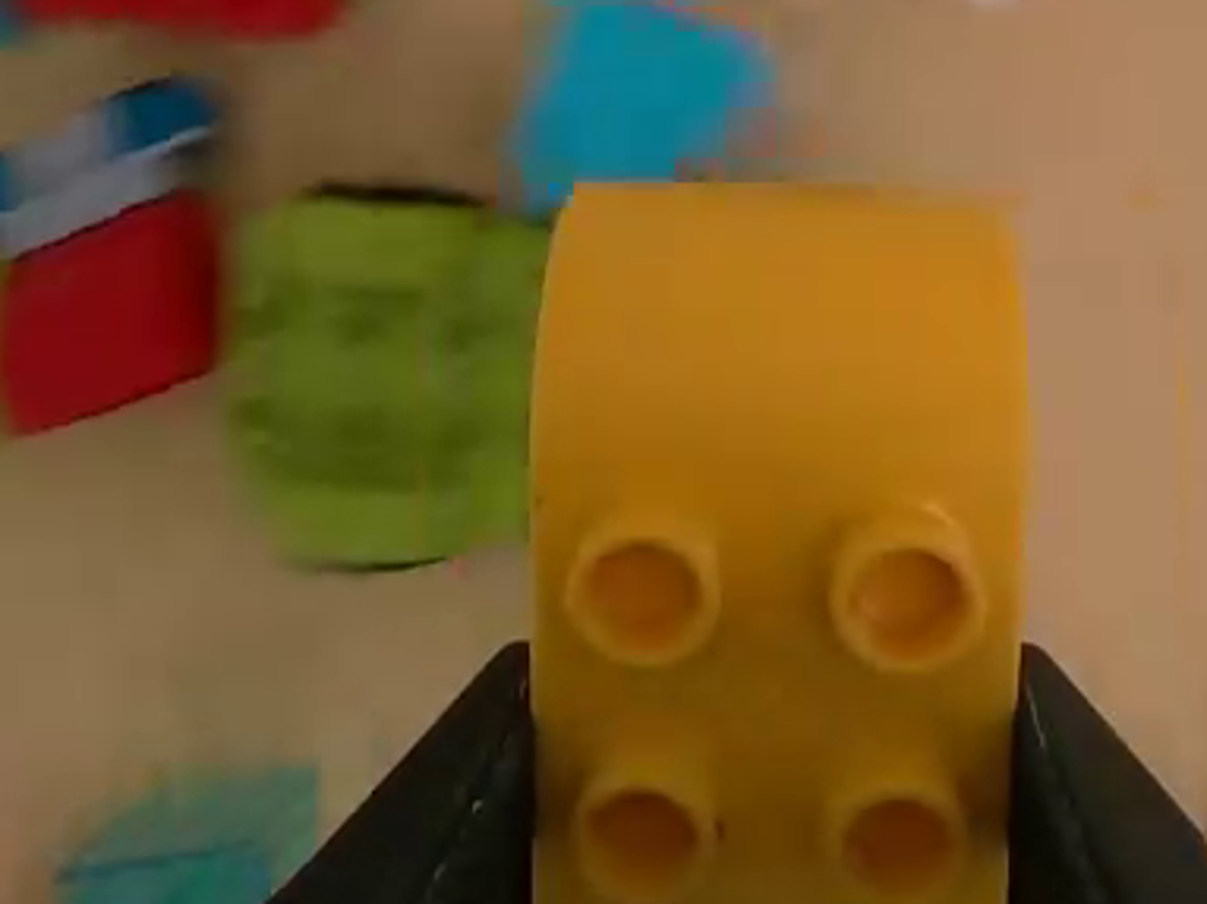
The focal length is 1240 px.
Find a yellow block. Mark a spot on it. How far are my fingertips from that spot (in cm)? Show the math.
Where the fingertips would meet: pixel (758, 716), depth: about 9.5 cm
Yellow block: pixel (783, 420), depth: about 7.9 cm
Ahead = object depth - fingertip depth = 7.9 - 9.5 = -1.6 cm
Right of the fingertips: about 0.2 cm
Down from the fingertips: about -2.5 cm
Total distance = sqrt(ahead^2 + right^2 + down^2) = sqrt((-1.6)^2 + 0.2^2 + (-2.5)^2) = 3.0 cm
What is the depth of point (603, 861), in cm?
7.9
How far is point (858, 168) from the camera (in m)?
0.21
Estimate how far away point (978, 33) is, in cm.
21.3
